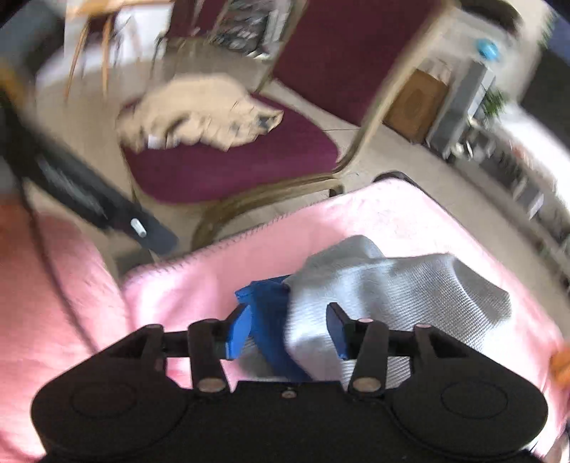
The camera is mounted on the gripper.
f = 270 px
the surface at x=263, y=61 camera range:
117.2 in.
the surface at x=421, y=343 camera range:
2.9 in.
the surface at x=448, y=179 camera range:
68.1 in.
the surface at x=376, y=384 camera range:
2.2 in.
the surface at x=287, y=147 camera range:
17.4 in.
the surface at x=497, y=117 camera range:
58.7 in.
